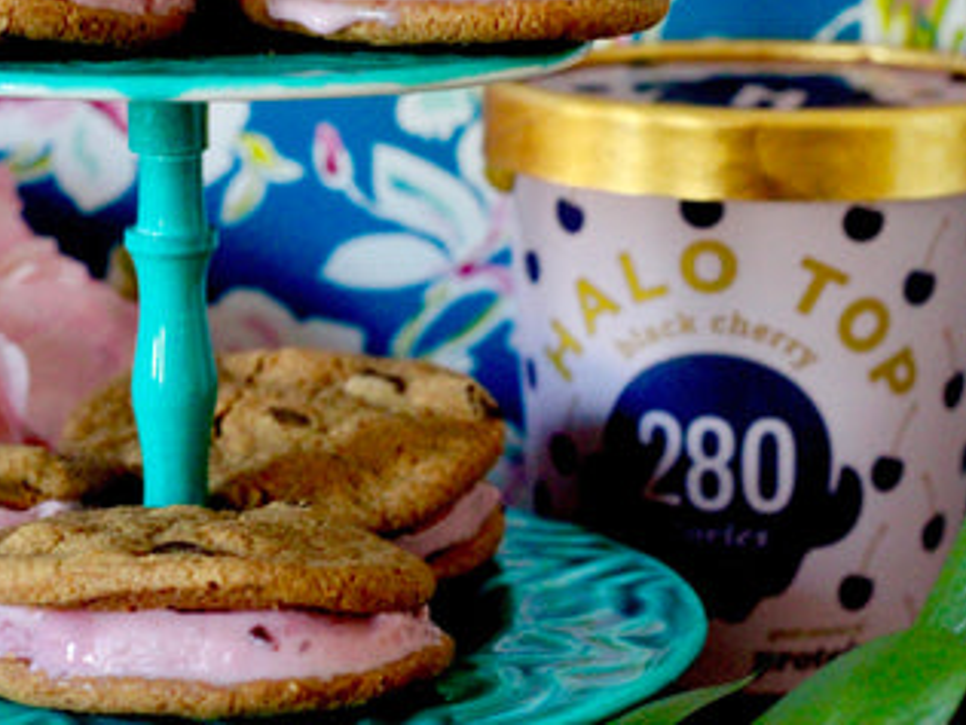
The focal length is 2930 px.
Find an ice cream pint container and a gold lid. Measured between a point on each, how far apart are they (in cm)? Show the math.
Ice cream pint container: at (759, 322), depth ≈ 56.1 cm
Gold lid: at (765, 139), depth ≈ 54.9 cm
Offset in the image plane ≈ 3.5 cm
Depth offset = 56.1 - 54.9 = 1.2 cm
Distance = sqrt(offset in the image plane^2 + depth offset^2) = sqrt(3.5^2 + 1.2^2) = 3.7 cm
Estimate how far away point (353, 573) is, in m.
0.46
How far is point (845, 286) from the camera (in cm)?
55.9
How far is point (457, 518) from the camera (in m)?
0.54
